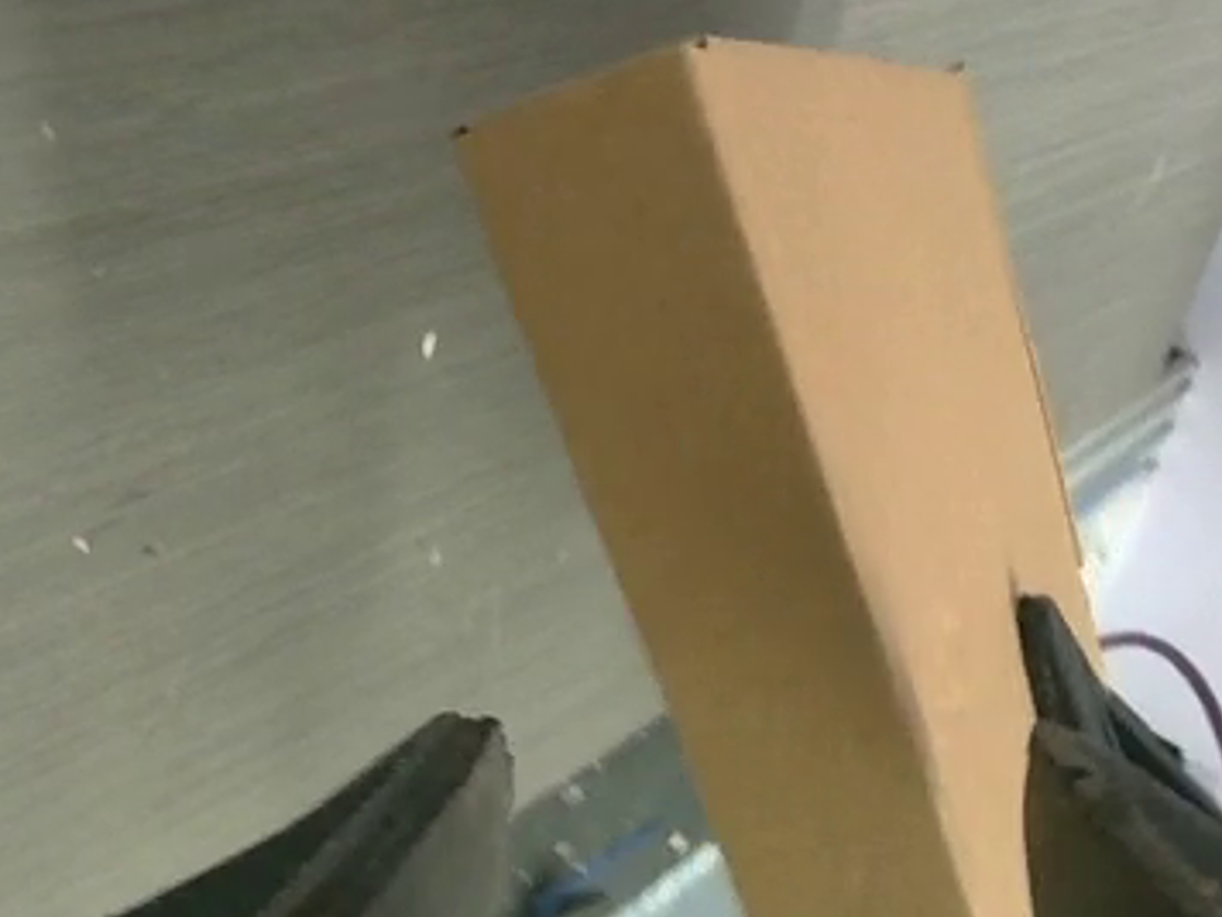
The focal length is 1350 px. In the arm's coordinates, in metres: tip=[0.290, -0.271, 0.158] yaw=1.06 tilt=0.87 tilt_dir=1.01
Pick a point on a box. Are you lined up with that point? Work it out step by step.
Box: at (791, 496)
Going straight down, the gripper lands at: (37, 208)
Gap right in the image ~ 0.023 m
Gap up in the image ~ 0.010 m (measured in the arm's xy plane; from this camera angle, the point appears below the landing spot)
Image right, in the arm's axes = (cos(yaw), sin(yaw)) = (cos(1.06), sin(1.06)) = (0.489, 0.872)
Image up, in the arm's axes = (-sin(yaw), cos(yaw)) = (-0.872, 0.489)
Move = gap right * image right + gap up * image up = 0.023 * (0.489, 0.872) + 0.010 * (-0.872, 0.489) = (0.003, 0.025) m
New position = tip + move = (0.290, -0.271) + (0.003, 0.025) = (0.293, -0.246) m
Length of the move = sqrt(0.003**2 + 0.025**2) = 0.025 m
Lined up (within 0.02 m)? 0.025 >= 0.02, so no
